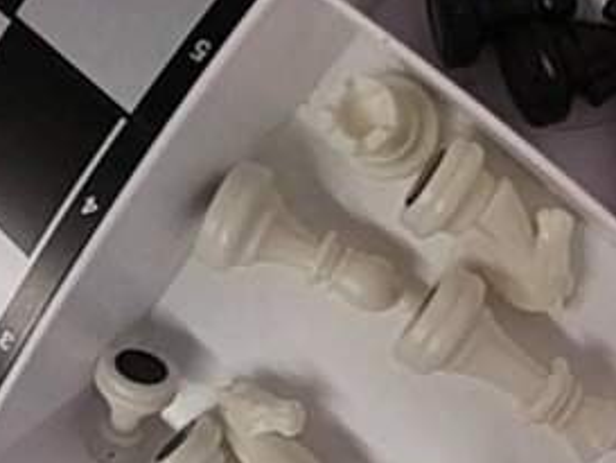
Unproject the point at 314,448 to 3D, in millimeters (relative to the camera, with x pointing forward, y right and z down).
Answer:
(138, 1, 40)

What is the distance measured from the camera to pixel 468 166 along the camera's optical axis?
0.115 m

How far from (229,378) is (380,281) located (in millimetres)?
36

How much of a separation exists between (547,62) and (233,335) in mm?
73

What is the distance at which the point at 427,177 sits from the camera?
0.118 m

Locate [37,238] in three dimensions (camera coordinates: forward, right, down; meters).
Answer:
(0.135, -0.049, 0.000)

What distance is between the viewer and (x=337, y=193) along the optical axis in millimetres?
133

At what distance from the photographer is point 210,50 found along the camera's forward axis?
12.5 centimetres

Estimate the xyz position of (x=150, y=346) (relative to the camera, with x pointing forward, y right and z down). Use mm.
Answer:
(145, -30, 22)

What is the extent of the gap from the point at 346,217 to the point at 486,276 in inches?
1.04

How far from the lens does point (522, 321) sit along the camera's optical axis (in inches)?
4.92

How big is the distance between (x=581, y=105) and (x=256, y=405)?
76 millimetres

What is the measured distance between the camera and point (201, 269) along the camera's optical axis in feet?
0.466

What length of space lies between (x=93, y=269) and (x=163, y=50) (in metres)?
0.040

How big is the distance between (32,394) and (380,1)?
0.088 m

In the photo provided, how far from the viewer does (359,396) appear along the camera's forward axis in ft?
0.443

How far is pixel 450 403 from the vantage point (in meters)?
0.131

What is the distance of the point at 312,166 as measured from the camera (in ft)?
0.440
